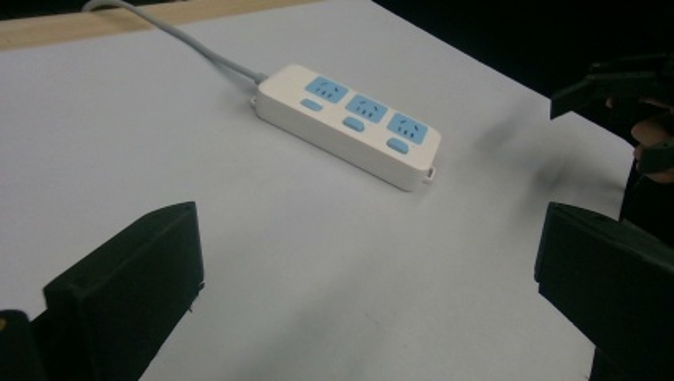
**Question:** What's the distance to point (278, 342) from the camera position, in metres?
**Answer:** 0.196 m.

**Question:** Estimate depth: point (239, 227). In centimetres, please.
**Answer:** 23.9 cm.

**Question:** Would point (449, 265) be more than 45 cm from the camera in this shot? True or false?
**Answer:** False.

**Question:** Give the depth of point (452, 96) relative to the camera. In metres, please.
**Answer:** 0.441 m.

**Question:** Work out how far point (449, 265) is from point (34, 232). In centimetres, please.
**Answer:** 27.2 cm.

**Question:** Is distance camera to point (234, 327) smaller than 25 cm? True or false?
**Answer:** True.

